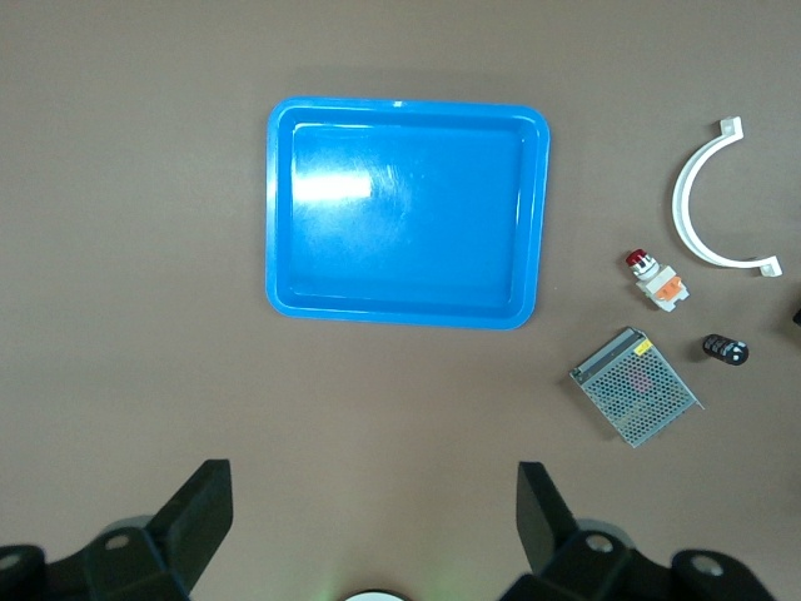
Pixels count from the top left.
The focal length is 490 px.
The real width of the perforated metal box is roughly four inches.
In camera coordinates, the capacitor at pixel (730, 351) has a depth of twenty-three inches.
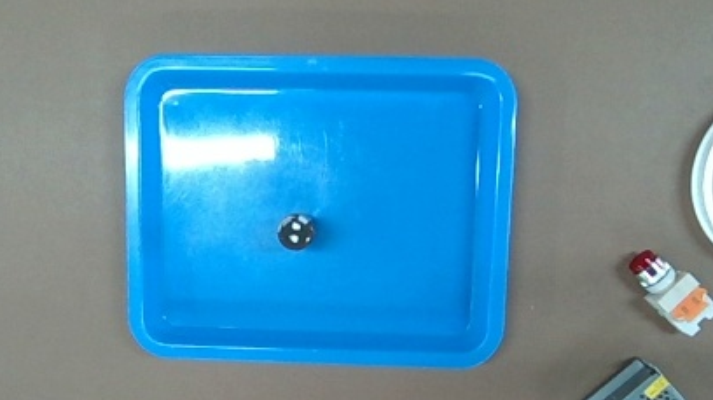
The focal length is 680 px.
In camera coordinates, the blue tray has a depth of twenty-four inches.
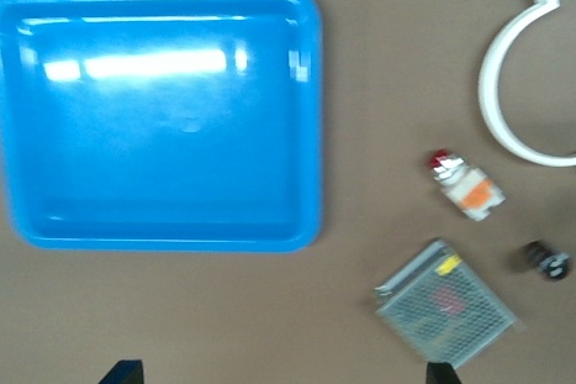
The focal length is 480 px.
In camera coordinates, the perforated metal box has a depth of twenty inches.
